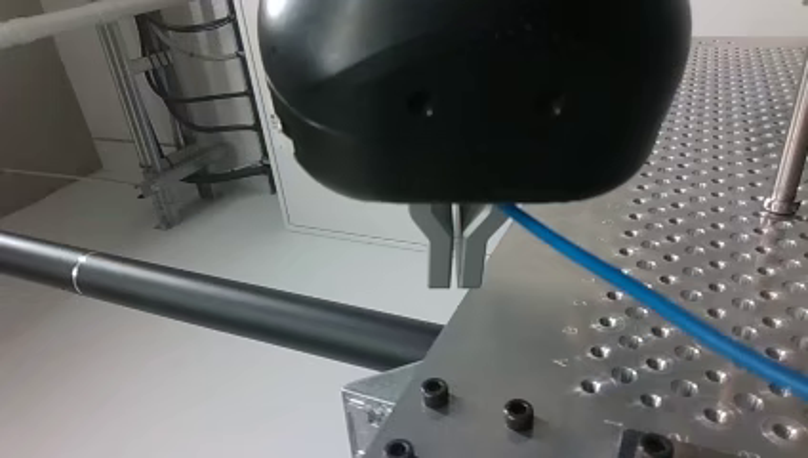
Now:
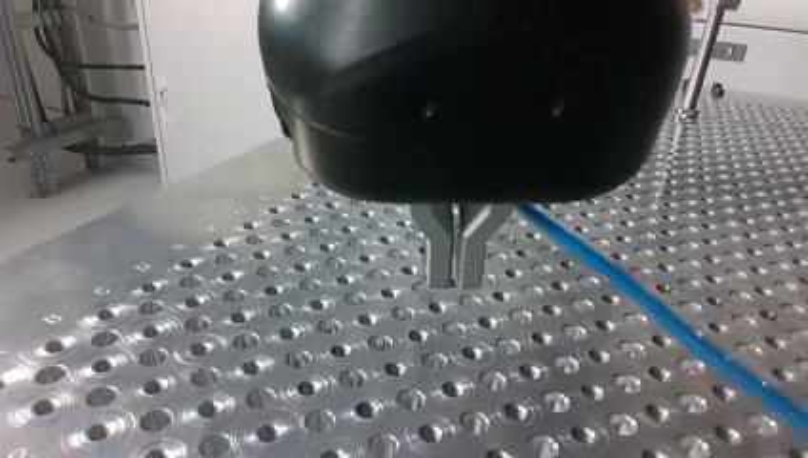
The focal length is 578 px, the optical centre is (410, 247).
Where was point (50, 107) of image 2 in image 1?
[164, 144]
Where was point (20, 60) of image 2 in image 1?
[136, 103]
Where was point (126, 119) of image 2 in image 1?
[229, 145]
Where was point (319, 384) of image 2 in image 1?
out of view
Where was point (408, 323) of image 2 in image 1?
out of view
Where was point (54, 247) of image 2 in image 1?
[495, 269]
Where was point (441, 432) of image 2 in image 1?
out of view
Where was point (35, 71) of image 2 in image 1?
[147, 111]
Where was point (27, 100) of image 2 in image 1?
[146, 139]
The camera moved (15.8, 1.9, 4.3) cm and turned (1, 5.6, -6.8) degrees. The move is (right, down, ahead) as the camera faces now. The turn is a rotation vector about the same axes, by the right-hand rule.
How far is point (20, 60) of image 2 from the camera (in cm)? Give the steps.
In image 1: (136, 103)
Lens distortion: small
With the camera's turn undone = (136, 103) rotated by (-1, -5.6, 6.8) degrees = (85, 70)
Parallax in x = 85 - 20 = 65 px
Pixels from centre = 85 - 410 = -325 px
Depth = (focal length * move right - pixels from centre * move ahead) / parallax = (578 * 15.8 - (-325) * 4.3) / 65 = (9132.4 - (-1397.5)) / 65 = 10529.9 / 65 = 162.0 cm
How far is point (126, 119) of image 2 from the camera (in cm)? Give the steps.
In image 1: (229, 145)
Lens distortion: small
With the camera's turn undone = (229, 145) rotated by (-1, -5.6, 6.8) degrees = (179, 127)
Parallax in x = 179 - 126 = 53 px
Pixels from centre = 179 - 410 = -231 px
Depth = (focal length * move right - pixels from centre * move ahead) / parallax = (578 * 15.8 - (-231) * 4.3) / 53 = (9132.4 - (-993.3)) / 53 = 10125.7 / 53 = 191.1 cm
